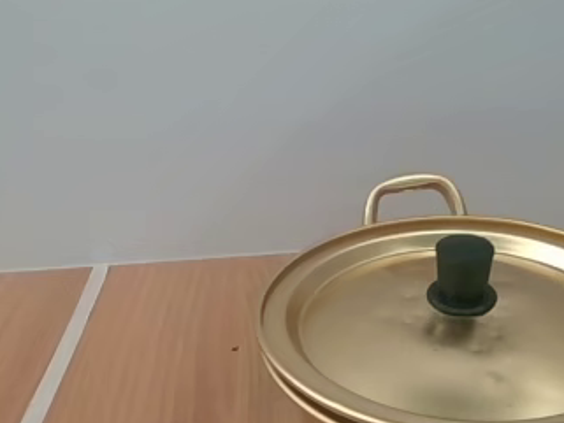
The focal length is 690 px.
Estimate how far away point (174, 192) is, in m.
0.480
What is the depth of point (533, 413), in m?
0.227
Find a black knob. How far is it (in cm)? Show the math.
Position in the image: (462, 293)
Endpoints: (462, 236), (462, 316)
Apparent size = 316 - 236 = 80 px
True size ≈ 3.2 cm
Depth = focal length · true size / apparent size = 690 · 3.2 / 80 = 27.6 cm
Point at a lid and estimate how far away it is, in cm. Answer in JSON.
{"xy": [440, 329], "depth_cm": 26.6}
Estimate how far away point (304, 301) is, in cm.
31.1
